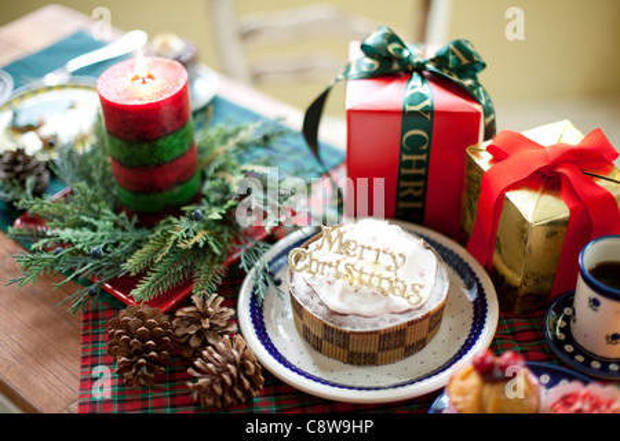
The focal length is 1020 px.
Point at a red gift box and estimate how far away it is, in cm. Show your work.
Position in the image: (390, 159)
Edge pixels: (357, 43), (427, 226)
Apparent size = sqrt((427 - 357)^2 + (226 - 43)^2) = 196 px
Physical size: about 18.9 cm
Depth = focal length * physical size / apparent size = 1020 * 18.9 / 196 = 98.4 cm
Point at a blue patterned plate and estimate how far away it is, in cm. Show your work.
Position in the image: (372, 379)
Edge pixels: (248, 343), (496, 321)
Apparent size = sqrt((496 - 248)^2 + (343 - 321)^2) = 249 px
Physical size: about 22.0 cm
Depth = focal length * physical size / apparent size = 1020 * 22.0 / 249 = 90.1 cm
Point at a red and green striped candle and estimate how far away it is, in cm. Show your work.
Position in the image: (150, 135)
Edge pixels: (139, 57), (161, 215)
Apparent size = sqrt((161 - 139)^2 + (215 - 57)^2) = 160 px
Physical size: about 15.0 cm
Depth = focal length * physical size / apparent size = 1020 * 15.0 / 160 = 95.6 cm
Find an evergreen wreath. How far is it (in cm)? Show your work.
Position in the image: (145, 248)
Edge pixels: (15, 257), (280, 196)
Apparent size = sqrt((280 - 15)^2 + (257 - 196)^2) = 272 px
Physical size: about 26.0 cm
Depth = focal length * physical size / apparent size = 1020 * 26.0 / 272 = 97.5 cm
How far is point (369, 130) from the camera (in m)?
0.97
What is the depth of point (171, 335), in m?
0.90
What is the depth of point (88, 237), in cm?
96.6
